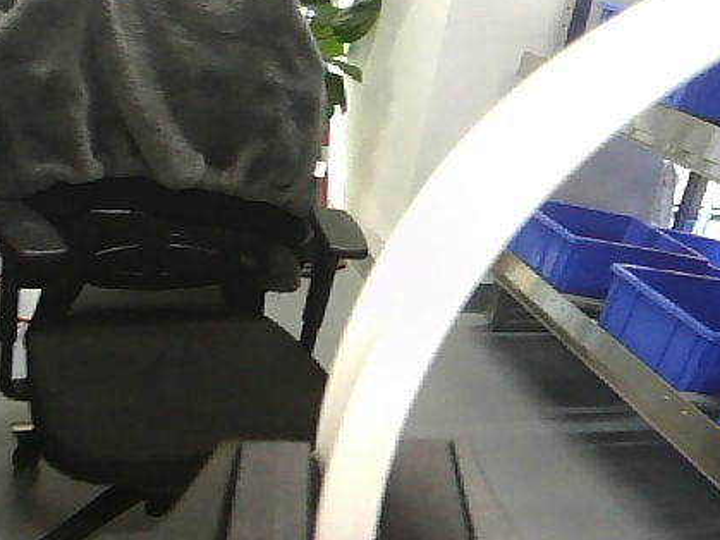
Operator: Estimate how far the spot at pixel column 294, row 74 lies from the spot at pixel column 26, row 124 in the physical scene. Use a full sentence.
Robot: The straight-line distance between the spot at pixel column 26, row 124 and the spot at pixel column 294, row 74 is 48 cm.
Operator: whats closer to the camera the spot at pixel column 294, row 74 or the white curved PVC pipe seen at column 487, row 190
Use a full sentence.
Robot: Between the spot at pixel column 294, row 74 and the white curved PVC pipe seen at column 487, row 190, the one that comes first in depth is the white curved PVC pipe seen at column 487, row 190.
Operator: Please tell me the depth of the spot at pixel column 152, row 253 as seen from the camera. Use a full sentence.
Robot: The depth of the spot at pixel column 152, row 253 is 160 cm.
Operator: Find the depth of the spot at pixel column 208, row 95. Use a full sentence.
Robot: The spot at pixel column 208, row 95 lies at roughly 155 cm from the camera.
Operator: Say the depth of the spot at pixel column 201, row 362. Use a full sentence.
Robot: The distance between the lens and the spot at pixel column 201, row 362 is 149 cm.
